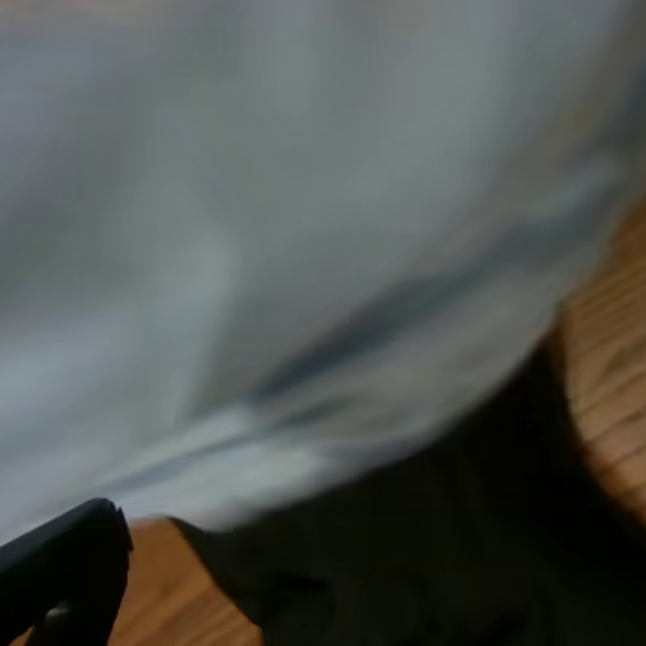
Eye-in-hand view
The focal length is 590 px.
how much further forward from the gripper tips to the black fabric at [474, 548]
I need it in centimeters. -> 9.1
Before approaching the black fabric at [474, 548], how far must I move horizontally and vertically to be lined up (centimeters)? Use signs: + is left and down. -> -2.6, 9.8
